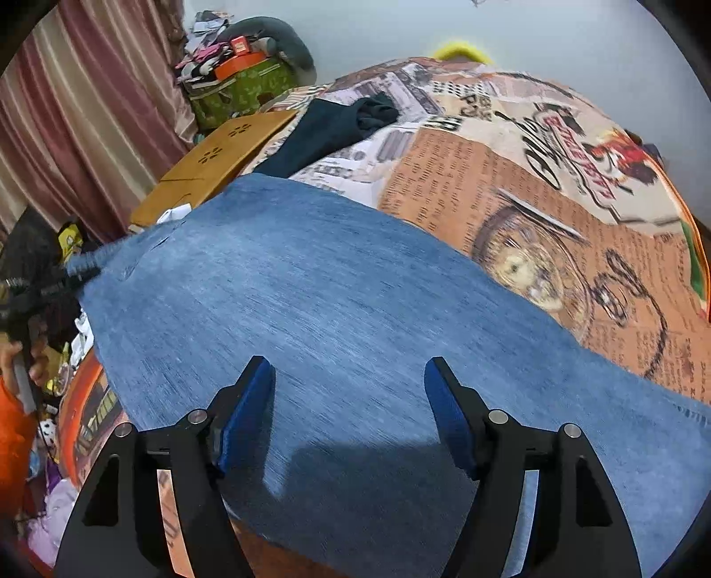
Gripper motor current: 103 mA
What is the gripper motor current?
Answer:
The gripper motor current is 103 mA.
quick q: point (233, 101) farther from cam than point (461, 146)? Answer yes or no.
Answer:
Yes.
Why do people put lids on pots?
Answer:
A lid keeps heat and steam in, so food cooks faster.
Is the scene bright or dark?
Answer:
Fairly bright
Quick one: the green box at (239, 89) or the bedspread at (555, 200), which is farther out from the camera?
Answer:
My answer is the green box.
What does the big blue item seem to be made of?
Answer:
Denim fabric
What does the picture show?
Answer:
A gripper is over a large piece of blue cloth on a bed with a newspaper-print cover, with a striped curtain and some clutter behind it.
